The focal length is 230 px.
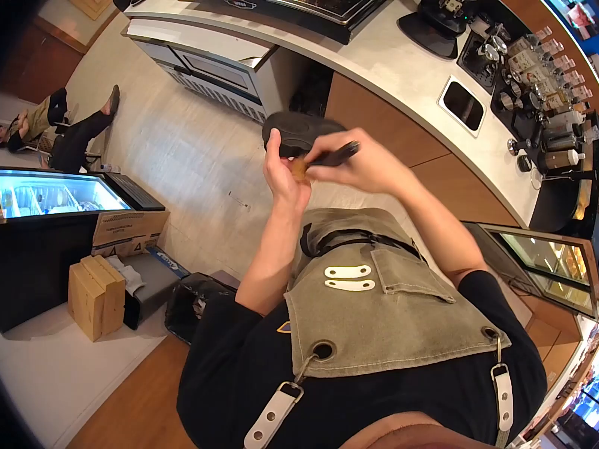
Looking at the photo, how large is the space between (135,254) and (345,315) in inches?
60.18

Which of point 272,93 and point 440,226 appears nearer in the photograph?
point 440,226

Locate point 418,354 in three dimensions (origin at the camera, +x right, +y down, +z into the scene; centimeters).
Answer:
(10.5, 11.9, 16.4)

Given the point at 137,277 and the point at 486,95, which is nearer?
the point at 486,95

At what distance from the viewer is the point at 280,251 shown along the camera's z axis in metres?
0.395

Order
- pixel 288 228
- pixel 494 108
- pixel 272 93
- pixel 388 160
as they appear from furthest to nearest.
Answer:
pixel 272 93
pixel 494 108
pixel 288 228
pixel 388 160

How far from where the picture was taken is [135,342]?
824 mm

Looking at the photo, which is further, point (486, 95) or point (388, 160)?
point (486, 95)

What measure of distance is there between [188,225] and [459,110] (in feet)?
5.367

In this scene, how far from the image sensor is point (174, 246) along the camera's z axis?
1501mm

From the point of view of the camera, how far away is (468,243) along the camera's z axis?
0.302 m

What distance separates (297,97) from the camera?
1.163 meters

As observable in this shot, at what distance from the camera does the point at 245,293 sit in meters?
0.400

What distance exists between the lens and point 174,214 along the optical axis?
150.1 cm

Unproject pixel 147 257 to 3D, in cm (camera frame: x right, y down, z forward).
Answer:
(-102.1, 21.6, 128.7)

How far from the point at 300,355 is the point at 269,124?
0.401 metres

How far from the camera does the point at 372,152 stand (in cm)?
28.8

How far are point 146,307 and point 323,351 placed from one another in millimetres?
1137

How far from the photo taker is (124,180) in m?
1.395

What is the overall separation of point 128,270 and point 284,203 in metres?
1.086

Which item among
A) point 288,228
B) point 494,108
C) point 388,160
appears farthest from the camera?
point 494,108

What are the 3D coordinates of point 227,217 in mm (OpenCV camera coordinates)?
(-484, -50, 1489)

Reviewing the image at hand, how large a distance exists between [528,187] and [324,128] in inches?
31.46
